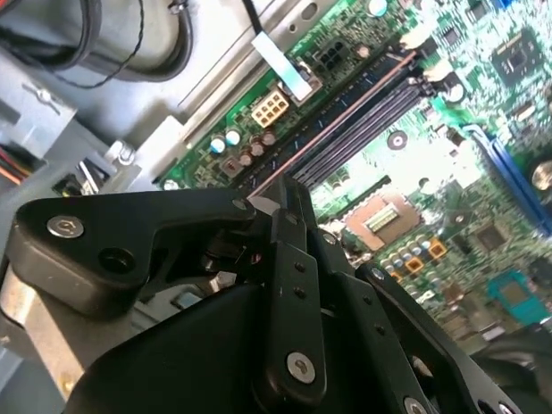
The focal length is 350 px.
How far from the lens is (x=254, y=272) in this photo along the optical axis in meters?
0.103

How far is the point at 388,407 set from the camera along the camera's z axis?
0.063 meters

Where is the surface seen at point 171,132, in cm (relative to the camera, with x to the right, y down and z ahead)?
(-6.1, -4.4, 20.7)

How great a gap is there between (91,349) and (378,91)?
0.174 meters

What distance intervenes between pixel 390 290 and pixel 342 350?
0.036 m

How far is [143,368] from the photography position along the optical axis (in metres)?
0.057

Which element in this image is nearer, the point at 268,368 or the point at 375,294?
the point at 268,368

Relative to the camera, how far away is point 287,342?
0.066 meters

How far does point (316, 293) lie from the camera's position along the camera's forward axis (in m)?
0.085

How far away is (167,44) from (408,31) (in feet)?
0.419

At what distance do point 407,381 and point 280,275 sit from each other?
0.034 metres

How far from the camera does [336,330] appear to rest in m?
0.085

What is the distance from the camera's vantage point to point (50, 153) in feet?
0.563

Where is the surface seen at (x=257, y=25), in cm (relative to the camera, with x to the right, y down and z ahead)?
(-0.9, -8.7, 16.8)

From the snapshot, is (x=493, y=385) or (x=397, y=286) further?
(x=397, y=286)

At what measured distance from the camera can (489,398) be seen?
80 mm

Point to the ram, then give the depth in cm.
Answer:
(336, 121), 16.6 cm

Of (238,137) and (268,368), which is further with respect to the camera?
(238,137)
